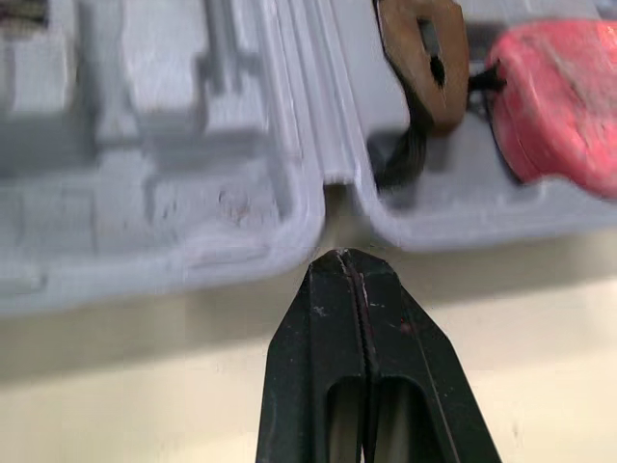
Tell me how far into the scene the surface at column 111, row 120 sits, measured from the camera. In centimetres, please. Leave out the unit.
Answer: 9.2
dist the surface at column 263, row 29 to the surface at column 111, row 120 (centimetres)? Leave out the unit.
Answer: 4.5
Please tell me the depth of the surface at column 298, row 193 as seen from the camera. In centimetres, please. Leave out the unit.
Answer: 8.6
How far into the scene is the surface at column 290, row 137, counting from the camera (centimetres)? Leave out the unit.
Answer: 9.0
How far is the surface at column 418, row 165 away from the surface at column 178, row 277 (centimetres)? Leave out the unit.
Answer: 6.8
What's the z-distance of the surface at column 388, row 232 from the camera (centimetres)? Leave out the unit.
Answer: 8.8
Okay, the surface at column 178, row 277 versus the surface at column 263, row 29: which one's closer to the camera?
Answer: surface at column 178, row 277
